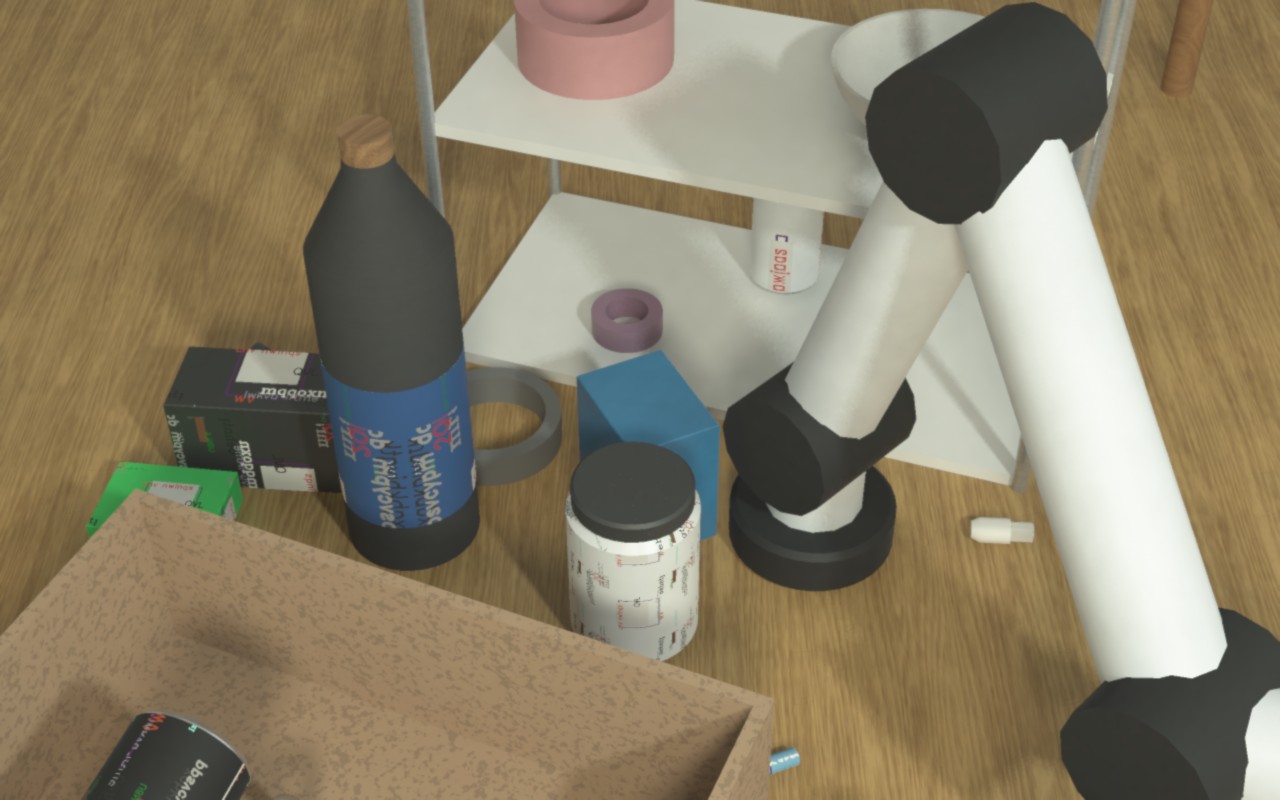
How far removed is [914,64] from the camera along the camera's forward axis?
33.63 inches

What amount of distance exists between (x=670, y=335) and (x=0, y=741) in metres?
0.56

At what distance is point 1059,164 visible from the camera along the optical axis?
2.819ft

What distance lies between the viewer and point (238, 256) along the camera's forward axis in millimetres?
1410

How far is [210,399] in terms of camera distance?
1.17m

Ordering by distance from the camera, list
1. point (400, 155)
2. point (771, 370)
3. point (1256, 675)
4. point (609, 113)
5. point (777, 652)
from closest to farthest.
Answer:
point (1256, 675) < point (777, 652) < point (609, 113) < point (771, 370) < point (400, 155)

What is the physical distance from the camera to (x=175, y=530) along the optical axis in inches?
40.80

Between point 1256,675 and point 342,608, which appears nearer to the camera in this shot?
point 1256,675

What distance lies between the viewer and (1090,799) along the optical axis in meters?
0.86

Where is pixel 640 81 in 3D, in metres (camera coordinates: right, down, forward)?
(0.000, -0.216, 1.200)

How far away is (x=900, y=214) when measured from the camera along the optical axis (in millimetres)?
920

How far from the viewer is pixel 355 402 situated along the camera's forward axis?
1.06 meters

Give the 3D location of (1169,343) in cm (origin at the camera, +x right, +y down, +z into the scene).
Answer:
(39.6, -4.2, 132.3)

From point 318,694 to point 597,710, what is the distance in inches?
7.77

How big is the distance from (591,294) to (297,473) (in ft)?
0.93

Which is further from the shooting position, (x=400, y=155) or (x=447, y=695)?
(x=400, y=155)

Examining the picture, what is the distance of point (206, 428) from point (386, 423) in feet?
0.57
